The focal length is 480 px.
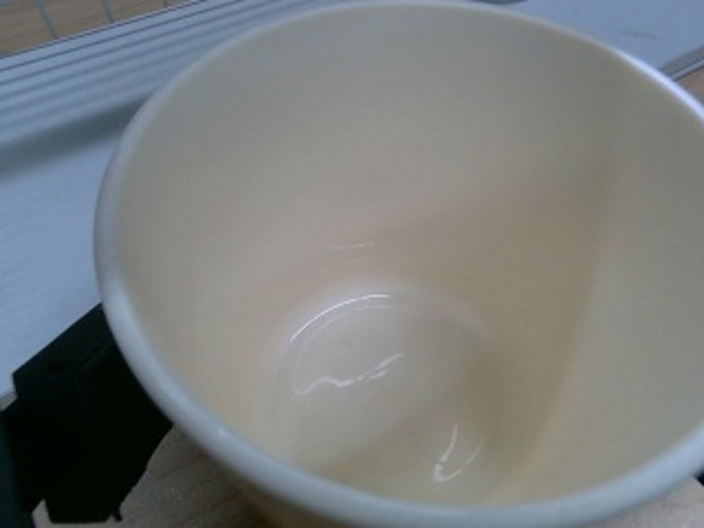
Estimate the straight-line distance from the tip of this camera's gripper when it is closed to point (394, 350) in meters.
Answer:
0.018

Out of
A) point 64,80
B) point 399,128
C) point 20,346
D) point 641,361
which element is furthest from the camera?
point 64,80

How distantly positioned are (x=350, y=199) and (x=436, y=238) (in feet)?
0.081

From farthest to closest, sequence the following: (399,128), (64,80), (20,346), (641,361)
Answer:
(64,80) > (20,346) > (399,128) > (641,361)

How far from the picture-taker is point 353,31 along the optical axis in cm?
8.8

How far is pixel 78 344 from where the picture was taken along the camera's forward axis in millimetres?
68

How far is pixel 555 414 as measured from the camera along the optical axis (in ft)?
0.314

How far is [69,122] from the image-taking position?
0.173 metres

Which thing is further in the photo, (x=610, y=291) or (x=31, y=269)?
(x=31, y=269)

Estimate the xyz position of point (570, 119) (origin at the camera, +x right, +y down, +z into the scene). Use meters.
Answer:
(0.041, -0.027, 0.090)

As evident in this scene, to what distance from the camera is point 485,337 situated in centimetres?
12.2

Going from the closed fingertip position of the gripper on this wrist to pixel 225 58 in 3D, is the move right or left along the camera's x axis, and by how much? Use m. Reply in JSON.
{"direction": "left", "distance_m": 0.031}

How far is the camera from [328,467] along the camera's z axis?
102mm

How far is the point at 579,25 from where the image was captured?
0.213 m

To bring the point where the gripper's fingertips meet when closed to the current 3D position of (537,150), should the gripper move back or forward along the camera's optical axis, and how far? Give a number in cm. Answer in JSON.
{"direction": "back", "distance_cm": 1.8}

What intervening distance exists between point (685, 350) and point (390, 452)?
6.0cm

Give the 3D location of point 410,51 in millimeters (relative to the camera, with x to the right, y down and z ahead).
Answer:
(11, -41, 91)

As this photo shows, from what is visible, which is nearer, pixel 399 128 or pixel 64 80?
pixel 399 128

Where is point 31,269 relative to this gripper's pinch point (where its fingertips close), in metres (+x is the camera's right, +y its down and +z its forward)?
(-0.104, -0.005, 0.025)

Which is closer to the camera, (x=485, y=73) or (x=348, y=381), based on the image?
(x=485, y=73)

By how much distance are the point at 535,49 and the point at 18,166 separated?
165 mm

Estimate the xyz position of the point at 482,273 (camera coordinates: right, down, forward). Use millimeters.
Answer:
(32, 2, 118)

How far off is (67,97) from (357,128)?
0.469 feet

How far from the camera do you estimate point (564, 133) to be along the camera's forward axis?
9.1 cm

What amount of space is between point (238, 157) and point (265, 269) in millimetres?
27

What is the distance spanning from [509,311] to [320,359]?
0.048m

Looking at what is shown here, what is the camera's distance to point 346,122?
97mm
